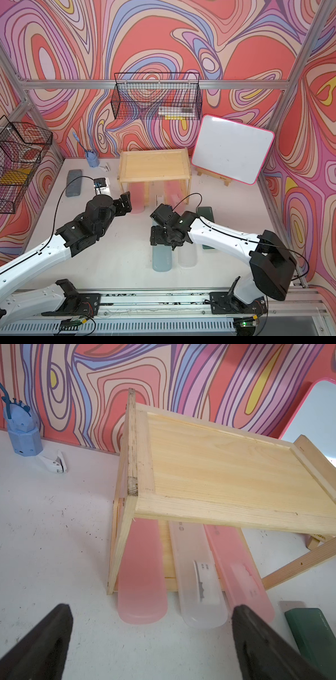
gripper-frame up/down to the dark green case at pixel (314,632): Down 254 mm
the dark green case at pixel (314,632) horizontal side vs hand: Right
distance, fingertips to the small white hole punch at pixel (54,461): 423 mm
